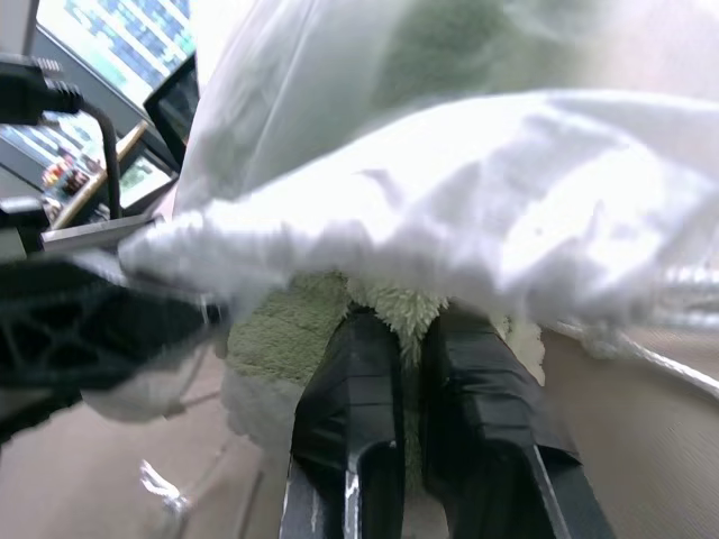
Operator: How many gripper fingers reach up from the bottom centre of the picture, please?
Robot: Two fingers
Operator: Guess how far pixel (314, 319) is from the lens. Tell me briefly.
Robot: Its depth is about 98mm.
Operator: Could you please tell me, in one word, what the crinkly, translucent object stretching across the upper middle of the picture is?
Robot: Bag
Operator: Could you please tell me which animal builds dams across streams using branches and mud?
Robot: The beaver
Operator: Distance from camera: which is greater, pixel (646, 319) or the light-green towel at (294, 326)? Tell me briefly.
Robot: It's the light-green towel at (294, 326).
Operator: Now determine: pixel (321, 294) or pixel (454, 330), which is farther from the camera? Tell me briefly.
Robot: My answer is pixel (321, 294).
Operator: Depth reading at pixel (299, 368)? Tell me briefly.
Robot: It's 100mm away.
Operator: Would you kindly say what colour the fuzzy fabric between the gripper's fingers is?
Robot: Light green
